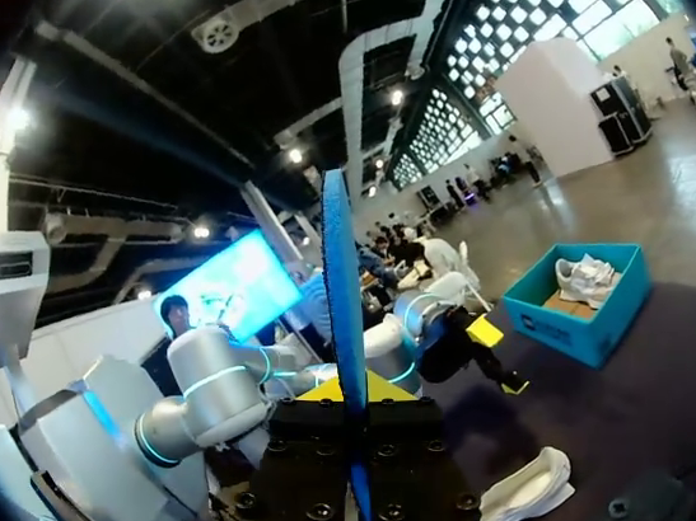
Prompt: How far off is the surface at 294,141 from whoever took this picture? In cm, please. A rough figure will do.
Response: 628 centimeters from the camera.

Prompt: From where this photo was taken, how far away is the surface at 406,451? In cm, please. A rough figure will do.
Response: It's about 6 centimeters away.

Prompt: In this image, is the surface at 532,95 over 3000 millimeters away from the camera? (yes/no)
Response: yes

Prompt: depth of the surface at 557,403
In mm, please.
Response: 376 millimeters from the camera.

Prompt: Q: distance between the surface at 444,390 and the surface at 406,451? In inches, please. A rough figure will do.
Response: About 31 inches apart.

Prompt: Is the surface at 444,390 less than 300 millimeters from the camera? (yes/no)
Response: no

